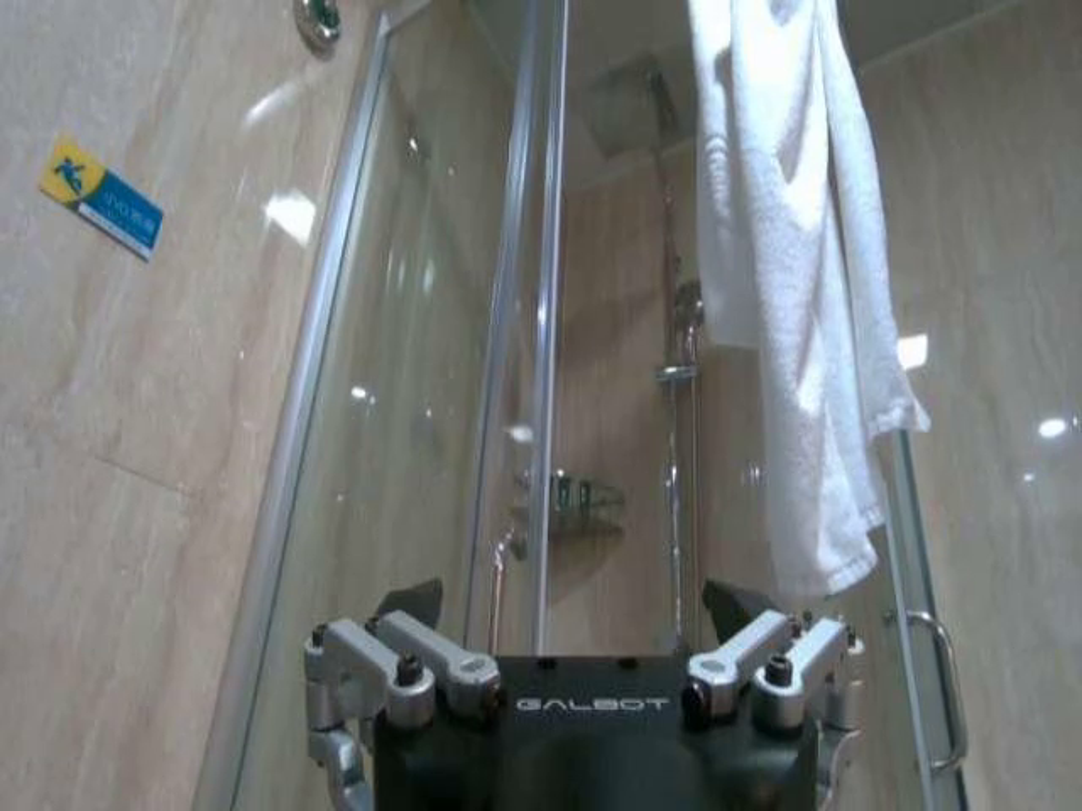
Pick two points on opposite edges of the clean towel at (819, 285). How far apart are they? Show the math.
Actual size ≈ 22.8 cm
Edges: (706, 308), (886, 272)
Size in pixels = sqrt((886 - 706)^2 + (308 - 272)^2) = 184 px
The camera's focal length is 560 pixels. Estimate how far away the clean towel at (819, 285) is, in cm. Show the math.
Distance = focal length * actual size / size in pixels = 560 * 22.8 / 184 = 69.4 cm
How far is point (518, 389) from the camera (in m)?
0.704
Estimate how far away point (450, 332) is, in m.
0.783
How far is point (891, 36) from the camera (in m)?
1.484
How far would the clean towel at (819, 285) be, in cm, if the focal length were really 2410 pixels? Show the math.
Distance = focal length * actual size / size in pixels = 2410 * 22.8 / 184 = 298.6 cm
